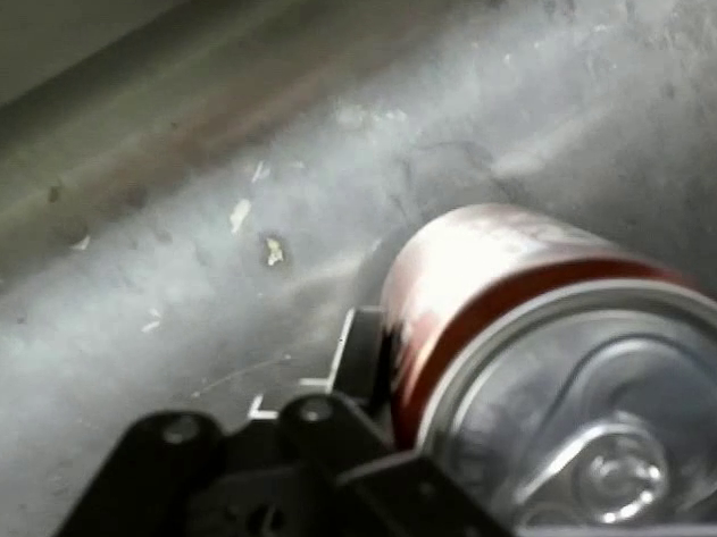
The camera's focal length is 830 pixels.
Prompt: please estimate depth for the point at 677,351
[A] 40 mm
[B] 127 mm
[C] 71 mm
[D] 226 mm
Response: B

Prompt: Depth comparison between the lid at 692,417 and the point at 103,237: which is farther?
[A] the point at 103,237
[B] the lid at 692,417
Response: A

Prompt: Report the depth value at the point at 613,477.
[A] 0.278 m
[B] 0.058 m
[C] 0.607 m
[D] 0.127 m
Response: D

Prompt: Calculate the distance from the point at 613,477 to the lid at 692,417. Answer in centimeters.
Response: 1.6 cm

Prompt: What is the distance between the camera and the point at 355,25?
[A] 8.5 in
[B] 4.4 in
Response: A

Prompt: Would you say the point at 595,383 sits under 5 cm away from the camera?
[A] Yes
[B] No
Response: B

